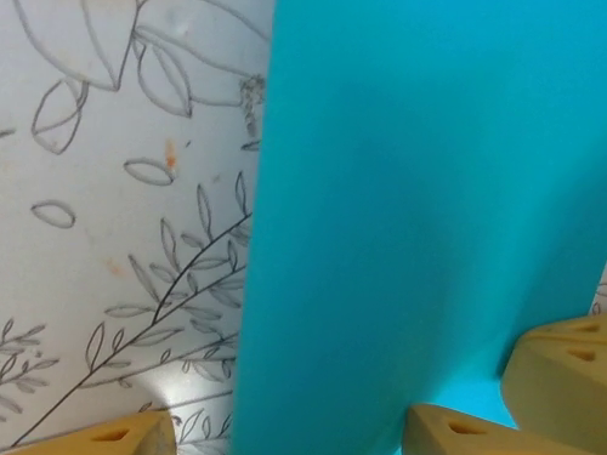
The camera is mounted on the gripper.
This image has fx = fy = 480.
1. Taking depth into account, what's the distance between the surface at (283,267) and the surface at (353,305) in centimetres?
around 1.6 cm
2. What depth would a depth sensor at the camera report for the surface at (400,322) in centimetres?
around 9.4 cm
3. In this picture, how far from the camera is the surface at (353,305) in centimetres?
around 8.9 cm
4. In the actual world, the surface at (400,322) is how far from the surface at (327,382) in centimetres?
around 1.9 cm
